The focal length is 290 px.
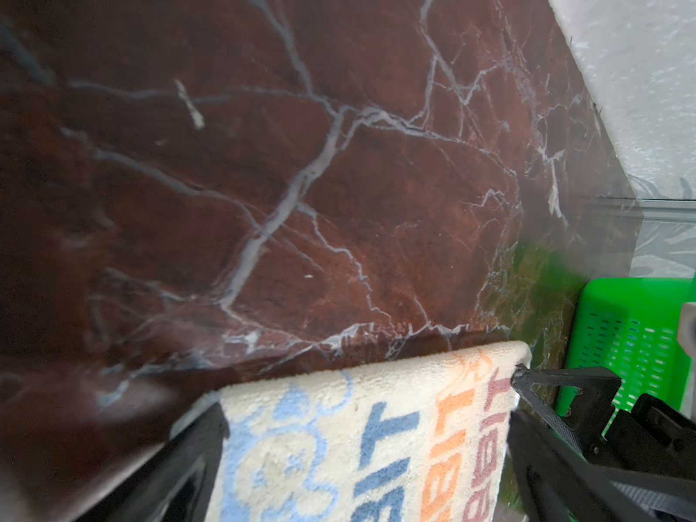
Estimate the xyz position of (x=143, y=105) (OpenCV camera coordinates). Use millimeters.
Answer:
(-53, -38, 80)

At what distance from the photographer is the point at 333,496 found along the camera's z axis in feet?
0.446

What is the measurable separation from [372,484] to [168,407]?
0.109 meters

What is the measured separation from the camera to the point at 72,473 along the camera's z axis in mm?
85

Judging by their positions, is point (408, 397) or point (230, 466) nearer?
point (230, 466)

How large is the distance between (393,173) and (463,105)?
62 mm

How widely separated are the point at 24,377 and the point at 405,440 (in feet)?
0.510

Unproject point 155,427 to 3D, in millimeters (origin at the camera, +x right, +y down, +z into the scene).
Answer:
(-59, 49, 95)

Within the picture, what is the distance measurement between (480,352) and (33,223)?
221 millimetres

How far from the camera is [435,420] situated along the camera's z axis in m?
0.177

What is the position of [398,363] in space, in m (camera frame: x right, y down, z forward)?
(0.027, 0.051, 0.155)

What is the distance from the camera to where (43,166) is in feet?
0.237

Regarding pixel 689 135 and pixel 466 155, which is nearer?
pixel 466 155

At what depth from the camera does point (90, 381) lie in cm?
8.4

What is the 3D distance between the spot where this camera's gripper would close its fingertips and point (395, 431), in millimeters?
73

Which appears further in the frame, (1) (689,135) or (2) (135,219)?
(1) (689,135)

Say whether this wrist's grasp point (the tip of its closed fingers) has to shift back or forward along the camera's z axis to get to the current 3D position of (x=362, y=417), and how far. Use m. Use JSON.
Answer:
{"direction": "forward", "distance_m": 0.044}

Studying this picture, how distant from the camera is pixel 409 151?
0.138m

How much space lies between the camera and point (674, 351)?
255 mm

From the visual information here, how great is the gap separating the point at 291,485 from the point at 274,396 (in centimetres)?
4.0

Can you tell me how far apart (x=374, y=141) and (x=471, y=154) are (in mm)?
75

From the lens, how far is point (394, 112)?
0.129 metres

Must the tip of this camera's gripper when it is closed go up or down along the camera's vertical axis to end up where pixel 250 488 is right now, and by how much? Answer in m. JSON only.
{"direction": "down", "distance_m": 0.027}

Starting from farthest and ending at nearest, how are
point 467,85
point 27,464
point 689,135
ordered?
point 689,135 → point 467,85 → point 27,464

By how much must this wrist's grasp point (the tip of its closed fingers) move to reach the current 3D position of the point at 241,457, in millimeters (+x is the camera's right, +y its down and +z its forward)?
(-42, 14, 12)

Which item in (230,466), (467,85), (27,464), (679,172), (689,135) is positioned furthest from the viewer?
(679,172)

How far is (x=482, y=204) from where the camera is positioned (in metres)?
0.183
